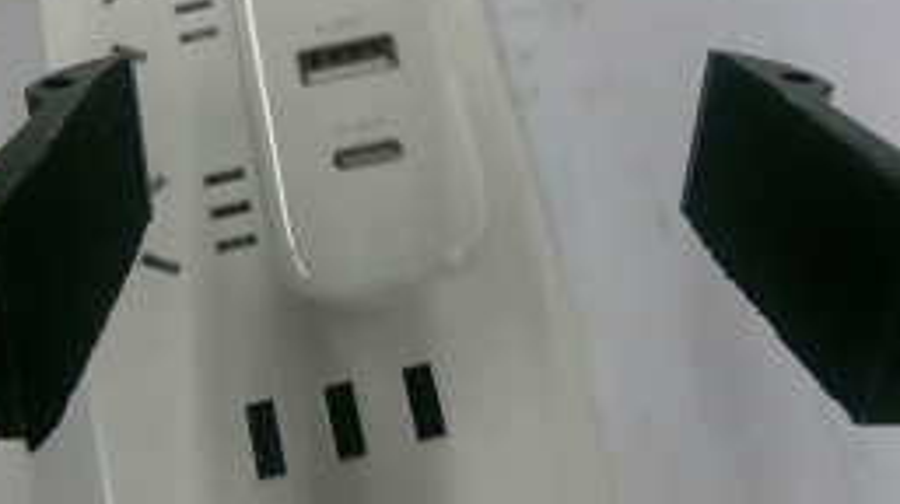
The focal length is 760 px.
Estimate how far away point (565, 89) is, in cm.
17.5
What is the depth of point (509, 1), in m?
0.181
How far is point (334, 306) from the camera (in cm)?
13.5
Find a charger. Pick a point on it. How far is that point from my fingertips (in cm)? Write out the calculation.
Where the fingertips would meet: at (417, 186), depth ~ 11.2 cm
Charger: at (421, 92), depth ~ 14.5 cm
Ahead = object depth - fingertip depth = 14.5 - 11.2 = 3.3 cm
Right of the fingertips ~ 0.3 cm
Down from the fingertips ~ -1.6 cm
Distance = sqrt(ahead**2 + right**2 + down**2) = sqrt(3.3**2 + 0.3**2 + (-1.6)**2) = 3.7 cm
